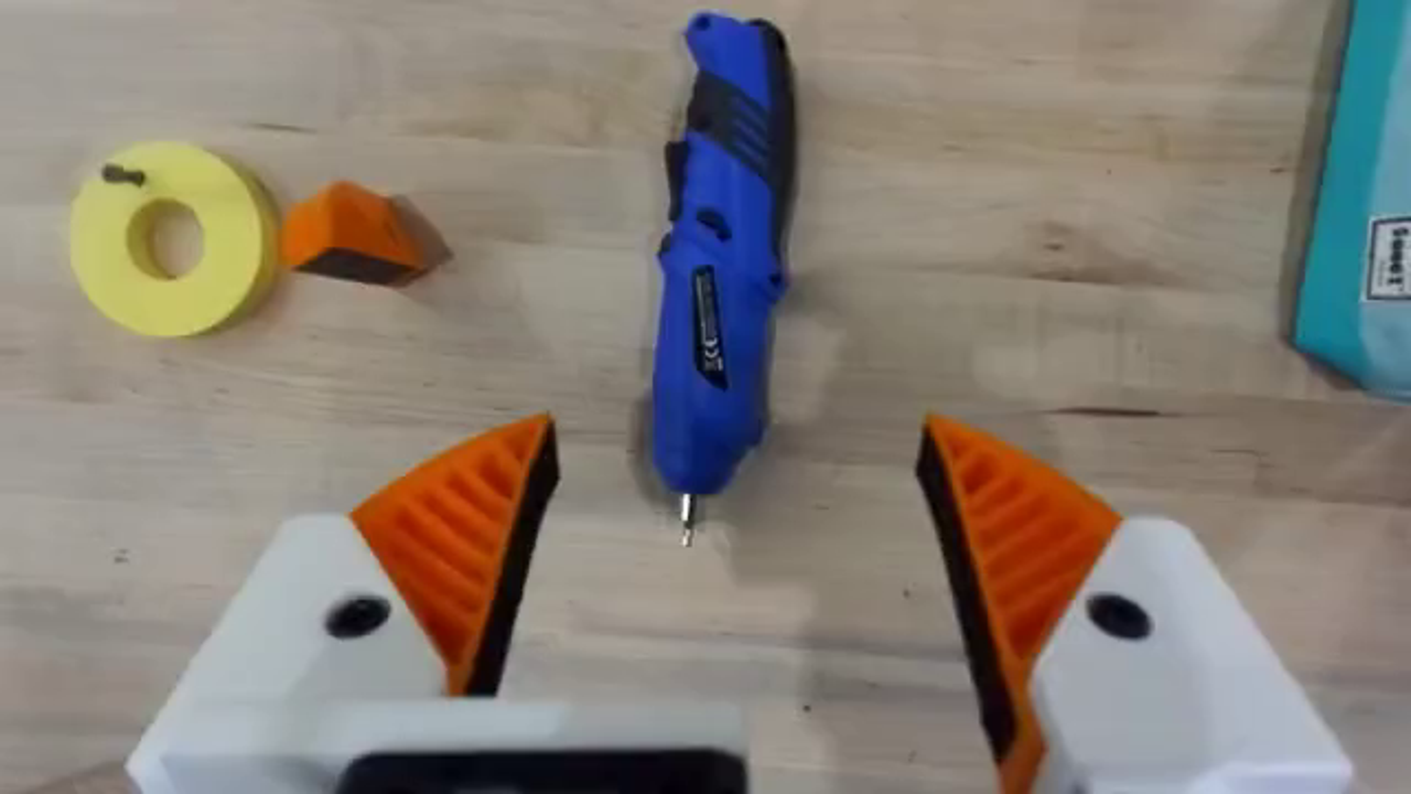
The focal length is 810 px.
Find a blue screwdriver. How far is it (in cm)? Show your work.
Location: (717, 290)
Edges: (659, 268), (786, 276)
Span in the image = sqrt((786 - 659)**2 + (276 - 268)**2) = 127 px
True span ~ 5.4 cm
Depth = focal length * true span / span in the image = 810 * 5.4 / 127 = 34.4 cm
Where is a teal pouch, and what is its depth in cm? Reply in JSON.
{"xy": [1368, 201], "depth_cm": 33.3}
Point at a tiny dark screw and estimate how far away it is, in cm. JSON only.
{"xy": [122, 173], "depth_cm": 35.4}
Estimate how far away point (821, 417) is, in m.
0.375
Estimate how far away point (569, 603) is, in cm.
38.2
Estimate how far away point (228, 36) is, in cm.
37.5
